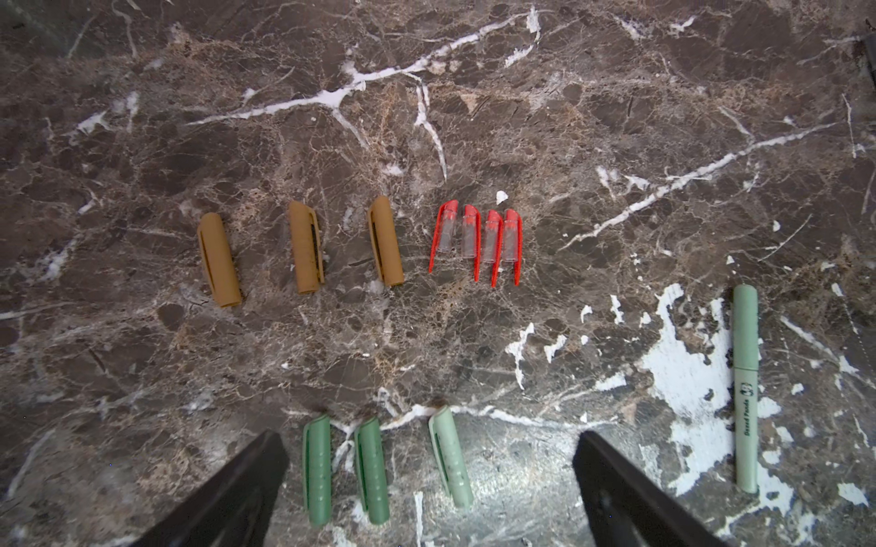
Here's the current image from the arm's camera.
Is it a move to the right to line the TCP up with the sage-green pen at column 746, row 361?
yes

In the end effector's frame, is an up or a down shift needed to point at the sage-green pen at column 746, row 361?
Shift down.

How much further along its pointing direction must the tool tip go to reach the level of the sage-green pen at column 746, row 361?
10.9 centimetres in the pointing direction.

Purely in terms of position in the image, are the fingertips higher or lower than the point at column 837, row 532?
In the image, the fingertips appear higher than the point at column 837, row 532.

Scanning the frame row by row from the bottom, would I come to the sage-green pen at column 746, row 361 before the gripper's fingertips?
No.

